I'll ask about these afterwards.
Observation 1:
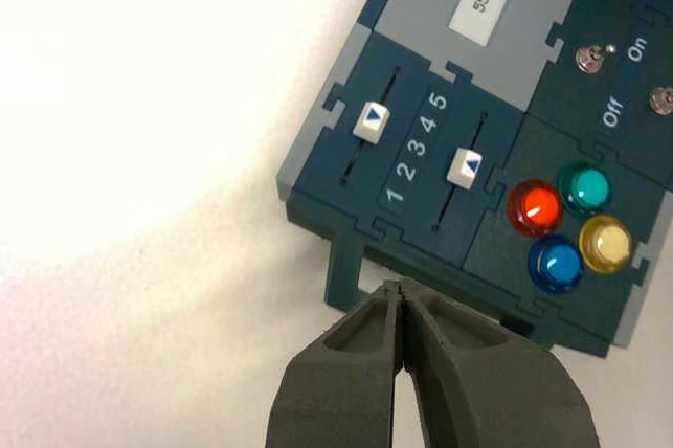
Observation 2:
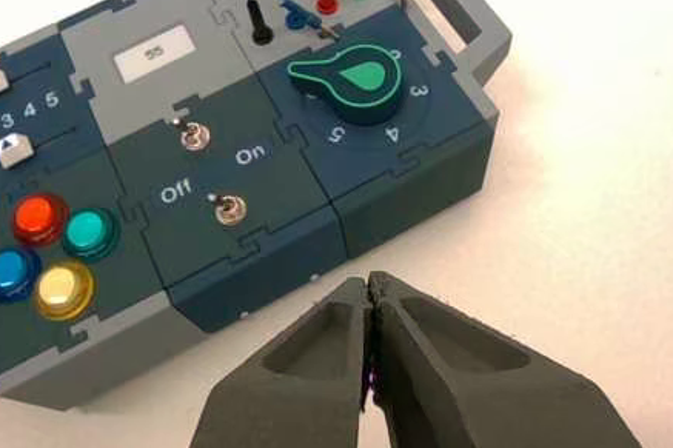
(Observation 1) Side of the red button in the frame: right.
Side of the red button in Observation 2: left.
